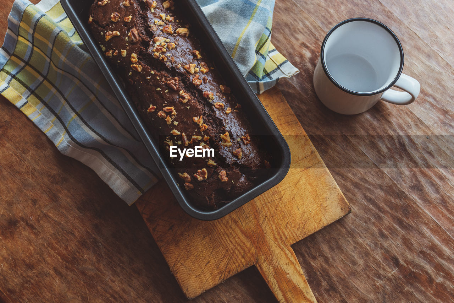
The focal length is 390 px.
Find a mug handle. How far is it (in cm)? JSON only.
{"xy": [403, 95], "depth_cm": 38.9}
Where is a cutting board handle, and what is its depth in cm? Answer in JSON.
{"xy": [284, 275], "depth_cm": 39.8}
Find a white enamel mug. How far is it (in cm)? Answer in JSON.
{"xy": [361, 68], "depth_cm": 41.8}
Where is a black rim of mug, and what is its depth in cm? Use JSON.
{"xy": [353, 91], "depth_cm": 37.6}
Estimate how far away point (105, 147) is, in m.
0.414
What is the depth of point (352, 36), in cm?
40.6
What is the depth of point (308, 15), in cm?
44.8
